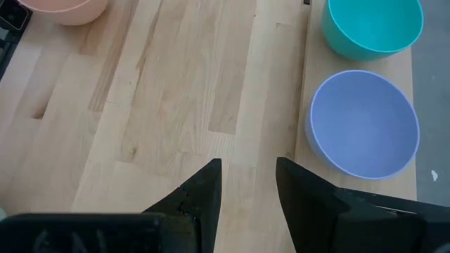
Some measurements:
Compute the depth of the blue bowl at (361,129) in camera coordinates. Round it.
35cm

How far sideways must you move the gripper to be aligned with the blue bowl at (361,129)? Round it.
Right by 20cm

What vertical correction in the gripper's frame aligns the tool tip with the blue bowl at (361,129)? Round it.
Down by 7cm

